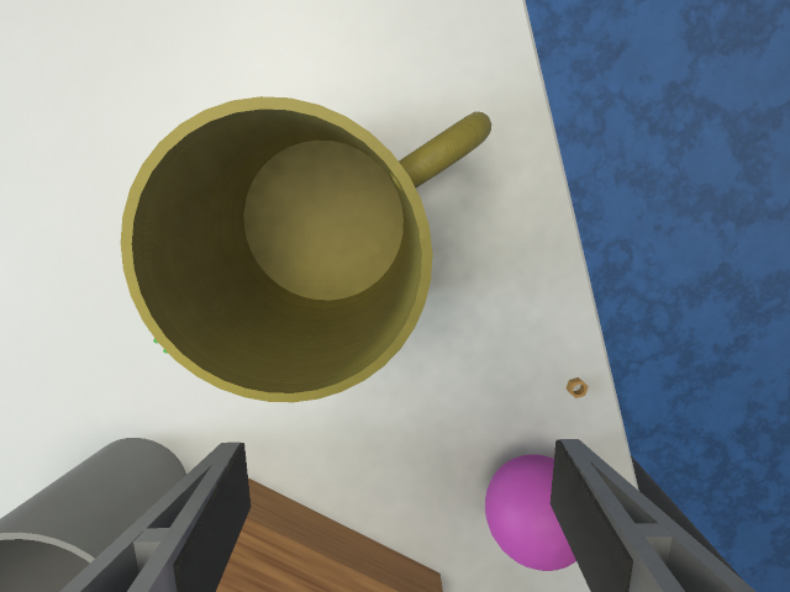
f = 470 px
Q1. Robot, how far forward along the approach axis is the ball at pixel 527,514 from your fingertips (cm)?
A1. 11.3 cm

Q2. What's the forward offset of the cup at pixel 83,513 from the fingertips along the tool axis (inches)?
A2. 3.4 in

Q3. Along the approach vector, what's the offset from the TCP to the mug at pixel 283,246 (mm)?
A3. 157 mm

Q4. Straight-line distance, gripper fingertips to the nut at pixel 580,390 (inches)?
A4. 8.0 in

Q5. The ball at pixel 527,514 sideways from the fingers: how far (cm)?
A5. 6.4 cm to the right

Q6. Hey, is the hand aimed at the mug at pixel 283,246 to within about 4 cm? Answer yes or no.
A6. No

